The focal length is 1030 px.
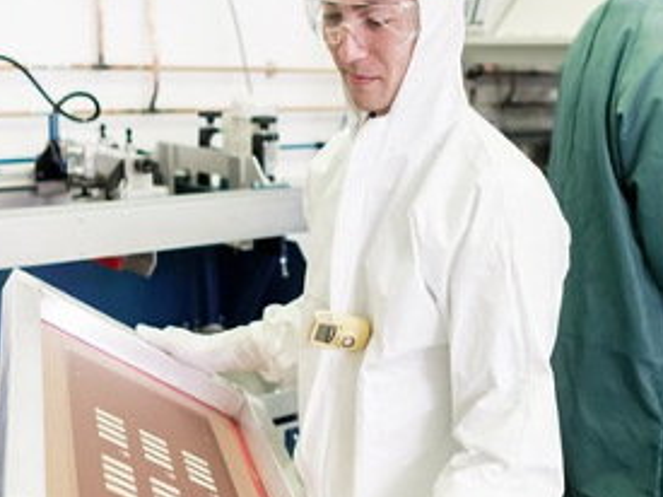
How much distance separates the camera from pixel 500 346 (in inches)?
37.8

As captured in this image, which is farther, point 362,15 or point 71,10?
point 71,10

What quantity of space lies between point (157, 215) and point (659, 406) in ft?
2.73

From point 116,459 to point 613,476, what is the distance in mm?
1021

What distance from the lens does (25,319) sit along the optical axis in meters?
0.93

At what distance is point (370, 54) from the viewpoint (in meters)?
1.05

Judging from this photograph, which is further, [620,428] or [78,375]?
[620,428]

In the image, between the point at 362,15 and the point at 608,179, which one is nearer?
the point at 362,15

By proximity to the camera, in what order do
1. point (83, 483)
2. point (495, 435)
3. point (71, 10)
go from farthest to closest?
1. point (71, 10)
2. point (495, 435)
3. point (83, 483)

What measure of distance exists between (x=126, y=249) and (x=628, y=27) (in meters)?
0.85

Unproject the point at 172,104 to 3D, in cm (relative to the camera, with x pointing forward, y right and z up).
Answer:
(283, -42, 39)

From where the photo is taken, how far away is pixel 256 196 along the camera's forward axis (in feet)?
5.58

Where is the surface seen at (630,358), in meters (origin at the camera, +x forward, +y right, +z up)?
(1.60, 0.48, -0.17)

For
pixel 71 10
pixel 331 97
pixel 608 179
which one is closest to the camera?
pixel 608 179

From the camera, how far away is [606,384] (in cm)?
163

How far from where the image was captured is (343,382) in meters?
1.09

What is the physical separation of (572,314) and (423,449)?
2.21ft

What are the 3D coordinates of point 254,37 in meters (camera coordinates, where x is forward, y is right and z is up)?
(2.96, -0.22, 0.60)

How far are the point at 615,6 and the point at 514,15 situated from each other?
1113mm

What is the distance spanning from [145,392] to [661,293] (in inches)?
34.7

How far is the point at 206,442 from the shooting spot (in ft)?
3.54

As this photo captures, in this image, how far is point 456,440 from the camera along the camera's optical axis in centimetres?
100

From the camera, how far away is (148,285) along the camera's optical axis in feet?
6.59
